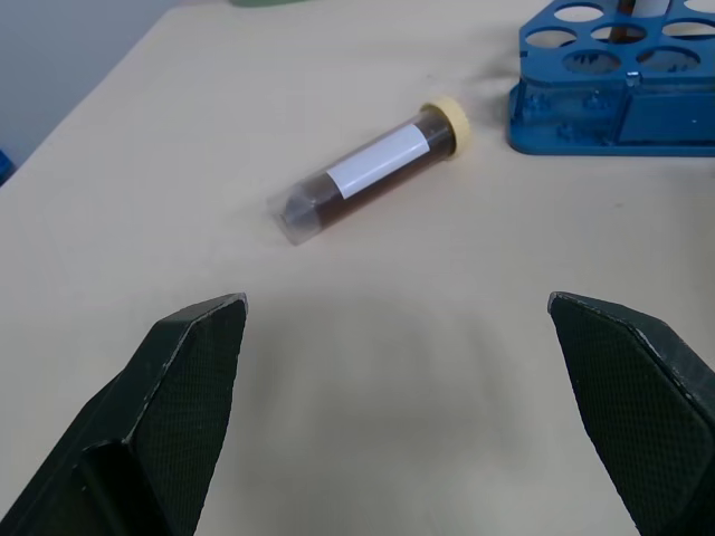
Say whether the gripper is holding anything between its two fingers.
No, there is nothing between the gripper's fingers.
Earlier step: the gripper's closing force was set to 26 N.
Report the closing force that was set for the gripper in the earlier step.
The gripper's closing force was set to 26 N.
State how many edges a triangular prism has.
A triangular prism has nine edges.
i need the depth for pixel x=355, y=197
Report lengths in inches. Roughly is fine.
9
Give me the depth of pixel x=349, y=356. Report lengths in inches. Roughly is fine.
7
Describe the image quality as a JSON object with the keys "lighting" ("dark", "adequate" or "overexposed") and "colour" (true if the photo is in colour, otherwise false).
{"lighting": "adequate", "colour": true}
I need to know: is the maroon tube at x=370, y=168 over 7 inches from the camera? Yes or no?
yes
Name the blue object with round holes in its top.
A test tube rack
